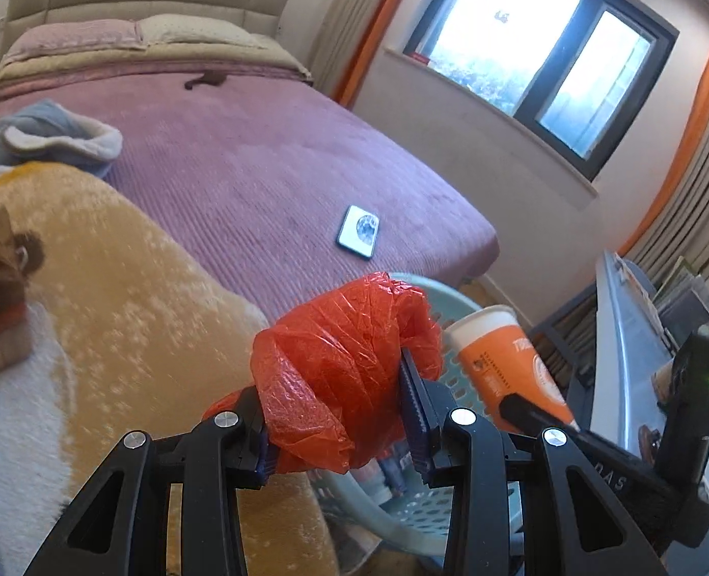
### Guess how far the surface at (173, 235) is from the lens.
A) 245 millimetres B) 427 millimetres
B

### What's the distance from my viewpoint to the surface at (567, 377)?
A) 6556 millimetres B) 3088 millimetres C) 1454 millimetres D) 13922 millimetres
C

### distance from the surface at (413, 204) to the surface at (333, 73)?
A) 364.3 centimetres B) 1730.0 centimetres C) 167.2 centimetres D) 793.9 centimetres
C

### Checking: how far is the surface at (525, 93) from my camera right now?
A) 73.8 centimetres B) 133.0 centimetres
B

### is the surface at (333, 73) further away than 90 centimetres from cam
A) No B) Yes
B

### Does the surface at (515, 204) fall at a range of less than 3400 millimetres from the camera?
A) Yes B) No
A

